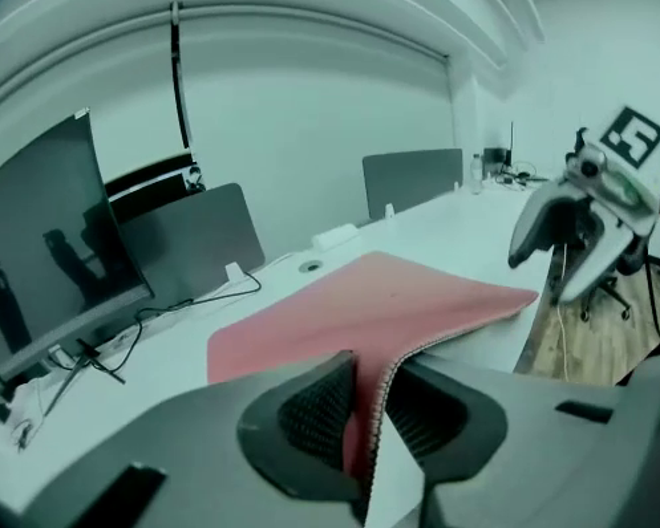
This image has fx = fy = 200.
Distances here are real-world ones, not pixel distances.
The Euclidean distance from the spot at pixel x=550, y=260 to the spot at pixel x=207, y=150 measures 43 inches.
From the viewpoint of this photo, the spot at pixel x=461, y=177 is 40 inches away.
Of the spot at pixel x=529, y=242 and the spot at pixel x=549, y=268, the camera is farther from the spot at pixel x=549, y=268.
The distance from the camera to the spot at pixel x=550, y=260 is 12 inches.
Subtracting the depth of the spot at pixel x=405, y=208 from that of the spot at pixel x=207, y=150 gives -8 inches.
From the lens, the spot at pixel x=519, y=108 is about 45 inches away.
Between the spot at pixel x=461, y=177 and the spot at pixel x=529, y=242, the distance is 46 inches.
